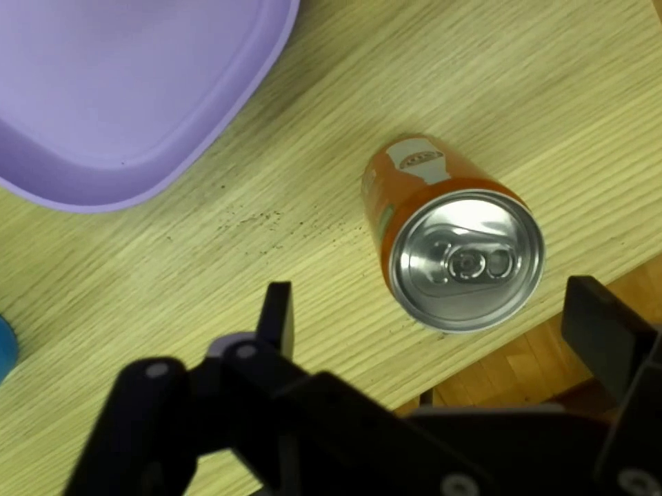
Q1. Give me the range from the camera to the surface at x=30, y=188.
A: 43.2cm
B: 23.5cm
A1. B

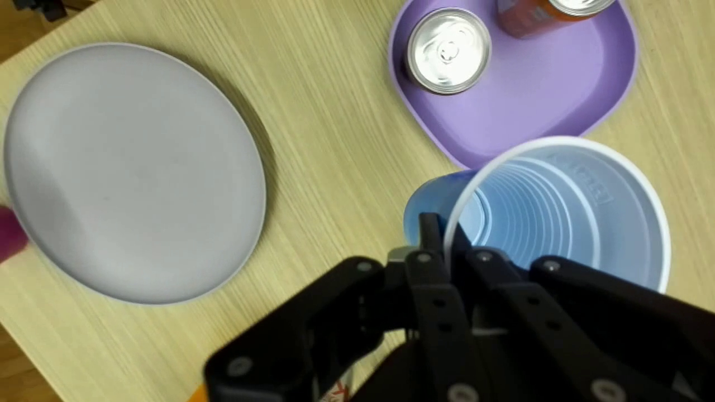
Q2. Give me the range from the camera to the surface at x=634, y=135.
A: 68.6cm
B: 38.2cm
A2. B

